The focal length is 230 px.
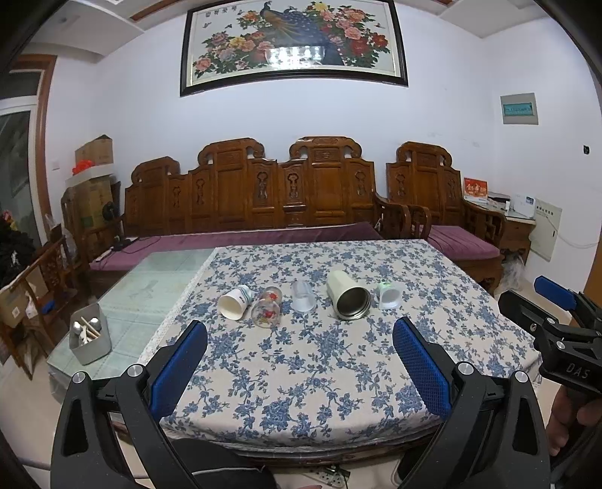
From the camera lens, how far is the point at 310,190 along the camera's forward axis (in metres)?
1.598

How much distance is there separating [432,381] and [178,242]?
5.496 ft

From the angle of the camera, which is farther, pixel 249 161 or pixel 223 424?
pixel 249 161

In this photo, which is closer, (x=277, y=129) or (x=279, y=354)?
(x=279, y=354)

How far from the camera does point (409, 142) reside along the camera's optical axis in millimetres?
1484

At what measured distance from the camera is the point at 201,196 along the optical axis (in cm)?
160.8

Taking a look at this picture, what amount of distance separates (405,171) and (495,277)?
1026mm

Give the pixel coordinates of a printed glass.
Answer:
[267, 312]

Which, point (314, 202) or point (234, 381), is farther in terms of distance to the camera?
point (314, 202)

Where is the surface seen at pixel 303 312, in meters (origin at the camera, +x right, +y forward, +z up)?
(0.007, 0.579, -0.144)

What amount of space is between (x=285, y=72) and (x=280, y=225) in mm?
1187

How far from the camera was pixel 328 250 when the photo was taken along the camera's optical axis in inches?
36.65

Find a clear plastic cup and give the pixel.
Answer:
[303, 297]

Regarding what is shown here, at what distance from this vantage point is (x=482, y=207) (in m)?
1.304

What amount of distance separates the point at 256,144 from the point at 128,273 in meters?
1.213

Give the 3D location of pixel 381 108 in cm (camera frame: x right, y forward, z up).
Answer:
(61.0, 141.6, 110.9)

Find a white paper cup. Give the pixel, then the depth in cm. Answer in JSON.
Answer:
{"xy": [234, 302], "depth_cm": 53.8}

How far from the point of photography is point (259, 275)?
0.765 meters

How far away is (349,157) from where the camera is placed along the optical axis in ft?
5.086

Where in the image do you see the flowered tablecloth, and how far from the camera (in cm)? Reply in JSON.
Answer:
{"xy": [301, 376], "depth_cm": 39.2}

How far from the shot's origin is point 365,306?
547 millimetres
